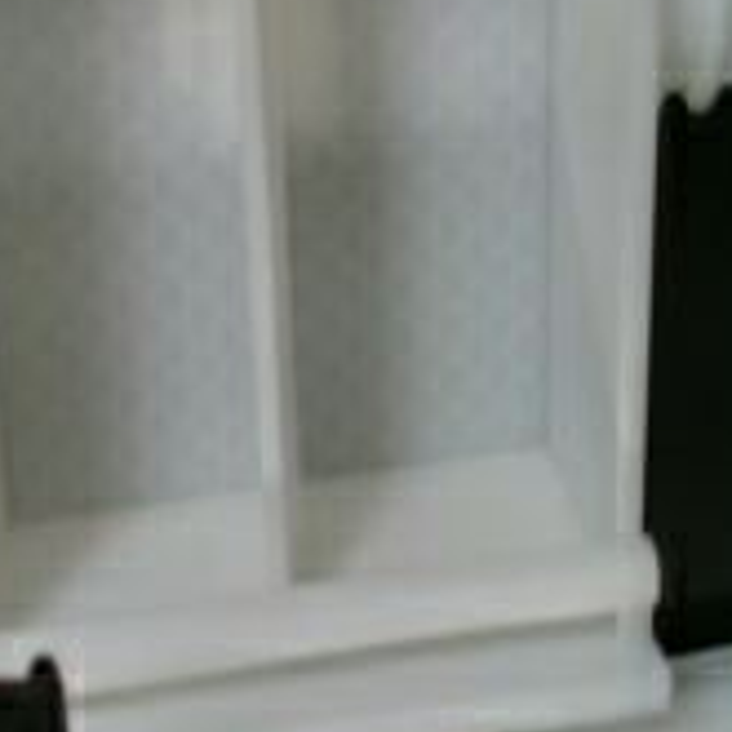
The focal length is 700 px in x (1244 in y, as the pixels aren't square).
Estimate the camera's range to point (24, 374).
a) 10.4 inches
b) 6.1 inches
b
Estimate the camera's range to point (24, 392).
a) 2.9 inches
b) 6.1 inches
b
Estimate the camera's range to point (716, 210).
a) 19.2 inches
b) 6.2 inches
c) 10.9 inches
b
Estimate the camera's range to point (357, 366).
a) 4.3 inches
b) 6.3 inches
b
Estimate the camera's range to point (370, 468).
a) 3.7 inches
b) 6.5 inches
b
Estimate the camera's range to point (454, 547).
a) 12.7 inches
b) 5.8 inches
b
